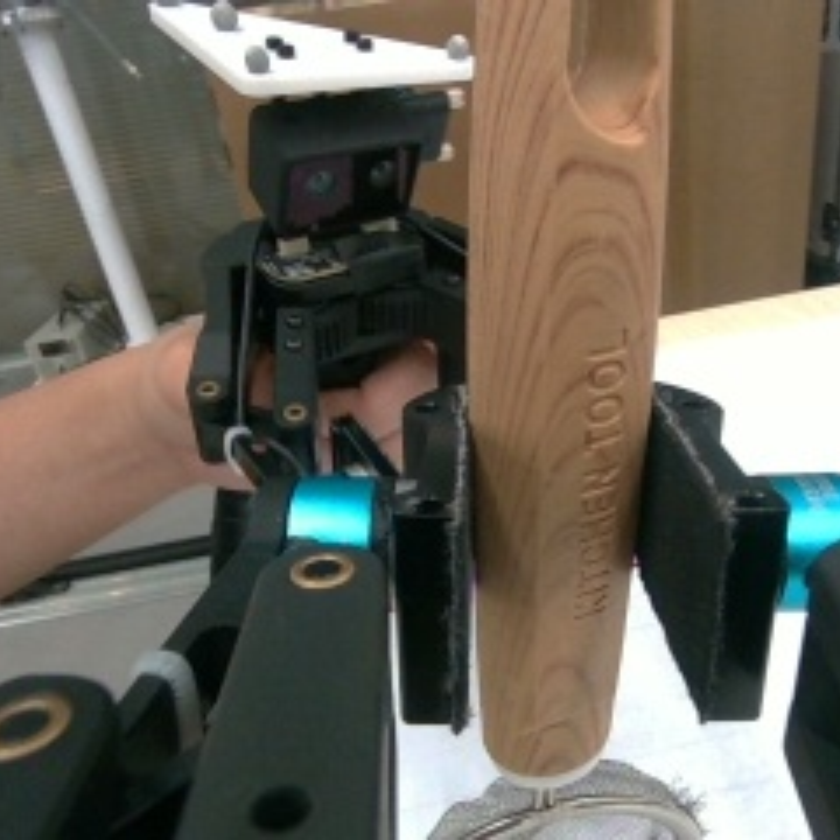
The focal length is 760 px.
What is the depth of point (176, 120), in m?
2.13
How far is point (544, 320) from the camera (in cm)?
8.6
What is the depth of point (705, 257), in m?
1.95
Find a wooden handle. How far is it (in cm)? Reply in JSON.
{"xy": [575, 57], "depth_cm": 7.8}
